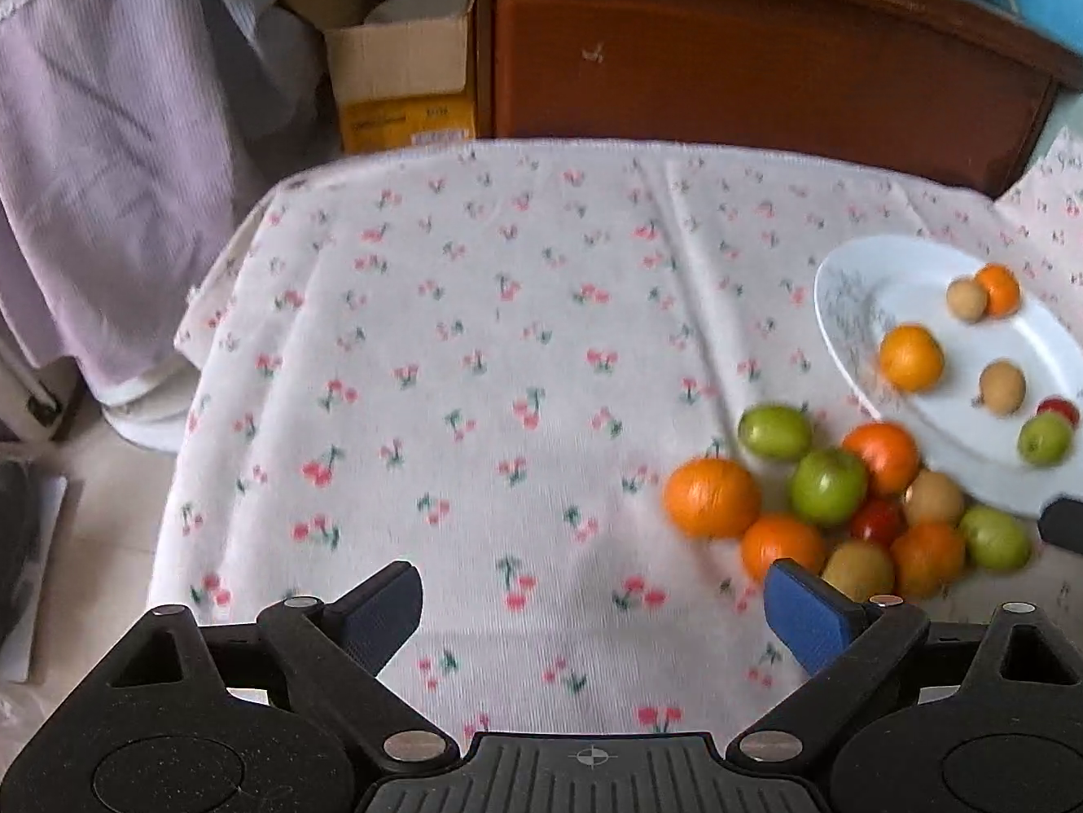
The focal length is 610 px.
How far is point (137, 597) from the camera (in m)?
0.48
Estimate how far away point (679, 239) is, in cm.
33.4
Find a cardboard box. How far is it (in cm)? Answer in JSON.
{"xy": [402, 71], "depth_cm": 44.0}
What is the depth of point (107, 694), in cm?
5.5
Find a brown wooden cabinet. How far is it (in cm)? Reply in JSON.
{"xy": [756, 38], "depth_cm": 33.3}
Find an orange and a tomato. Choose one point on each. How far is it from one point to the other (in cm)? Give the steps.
Orange: pixel (712, 498), depth ≈ 20.4 cm
Tomato: pixel (878, 520), depth ≈ 21.2 cm
Gap in the image plane ≈ 6.9 cm
Depth gap = 21.2 − 20.4 = 0.8 cm
Distance = √(gap in the image plane² + depth gap²) = √(6.9² + 0.8²) = 6.9 cm
